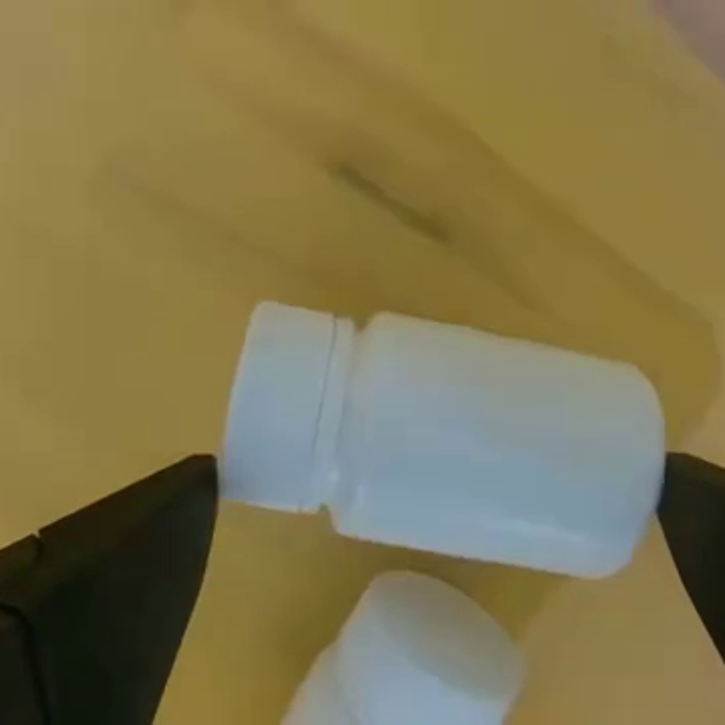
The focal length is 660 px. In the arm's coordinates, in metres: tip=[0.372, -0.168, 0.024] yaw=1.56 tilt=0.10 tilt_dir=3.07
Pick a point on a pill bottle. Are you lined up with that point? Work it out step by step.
Pill bottle: pixel (448, 438)
Going straight down, the gripper lands at: (441, 477)
Gap right in the image ≈ 0.001 m
Gap up in the image ≈ 0.009 m
Image right, in the arm's axes = (cos(yaw), sin(yaw)) = (cos(1.56), sin(1.56)) = (0.011, 1.000)
Image up, in the arm's axes = (-sin(yaw), cos(yaw)) = (-1.000, 0.011)
Move = gap right · image right + gap up · image up = 0.001 · (0.011, 1.000) + 0.009 · (-1.000, 0.011) = (-0.009, 0.001) m
Goal = tip + move = (0.372, -0.168) + (-0.009, 0.001) = (0.363, -0.167) m
Distance to move = √((-0.009)² + 0.001²) = 0.009 m
Lined up (within 0.02 m)? 0.009 < 0.02, so yes
